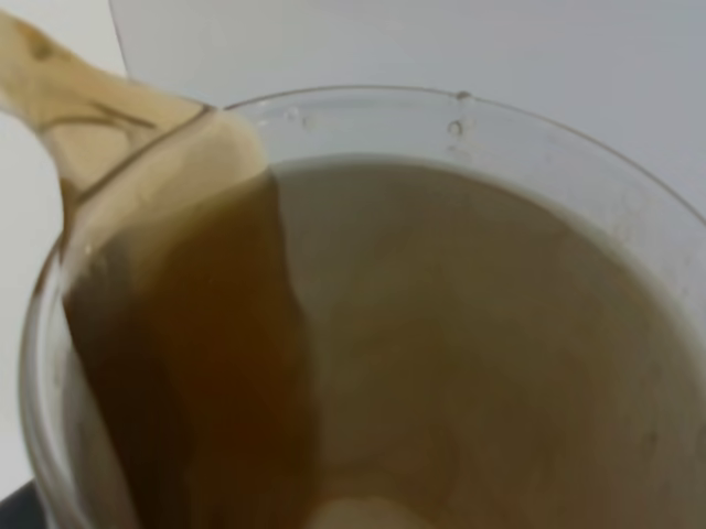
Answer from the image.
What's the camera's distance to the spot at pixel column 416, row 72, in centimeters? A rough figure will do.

The camera is 36 cm from the spot at pixel column 416, row 72.

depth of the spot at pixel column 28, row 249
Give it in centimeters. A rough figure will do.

Somewhere near 27 cm.

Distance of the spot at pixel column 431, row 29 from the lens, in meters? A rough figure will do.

Roughly 0.34 m.

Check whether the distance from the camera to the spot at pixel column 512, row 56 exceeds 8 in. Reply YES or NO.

YES

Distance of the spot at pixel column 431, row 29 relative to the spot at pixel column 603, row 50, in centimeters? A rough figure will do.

roughly 8 cm

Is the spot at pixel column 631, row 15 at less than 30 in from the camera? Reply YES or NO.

YES

